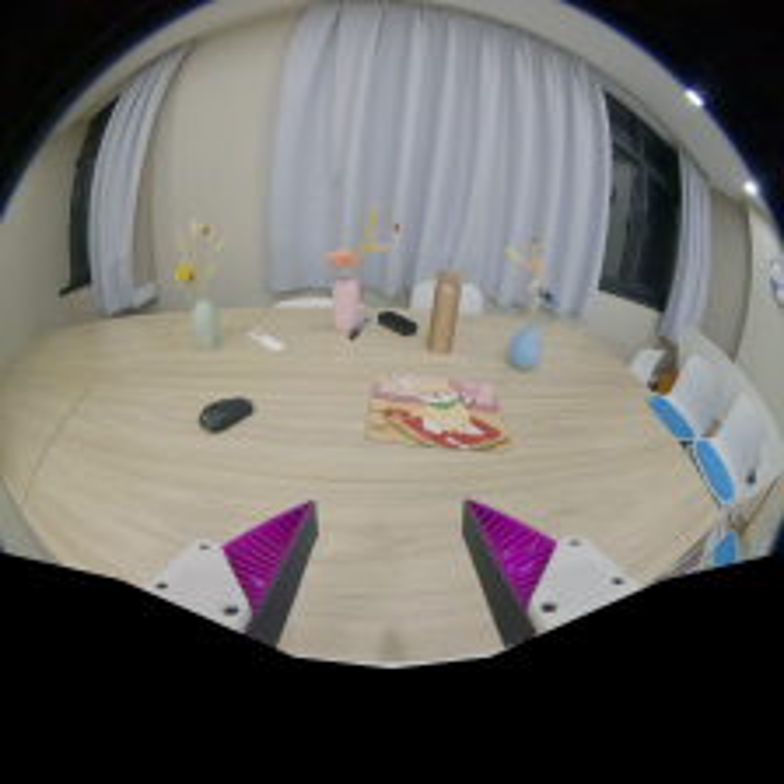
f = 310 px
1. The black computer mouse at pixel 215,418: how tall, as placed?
about 3.2 cm
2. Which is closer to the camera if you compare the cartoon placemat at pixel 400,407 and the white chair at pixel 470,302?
the cartoon placemat
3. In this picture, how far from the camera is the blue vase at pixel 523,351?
about 70.7 cm
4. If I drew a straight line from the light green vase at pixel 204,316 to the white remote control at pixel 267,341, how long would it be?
about 18.1 cm
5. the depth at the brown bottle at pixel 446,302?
about 69.9 cm
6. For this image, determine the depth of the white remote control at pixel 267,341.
about 73.4 cm
